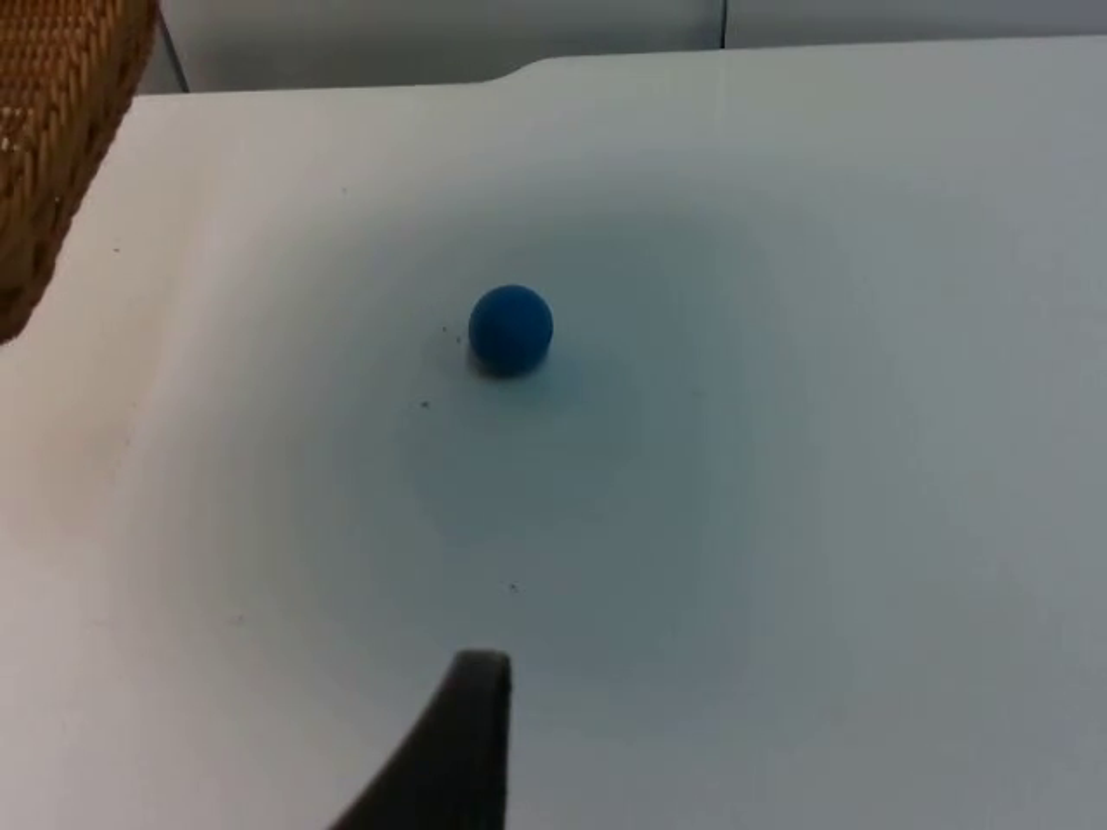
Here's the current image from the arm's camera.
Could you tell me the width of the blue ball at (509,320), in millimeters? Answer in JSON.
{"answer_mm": 41}
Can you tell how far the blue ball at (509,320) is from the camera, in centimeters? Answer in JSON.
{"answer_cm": 50.6}
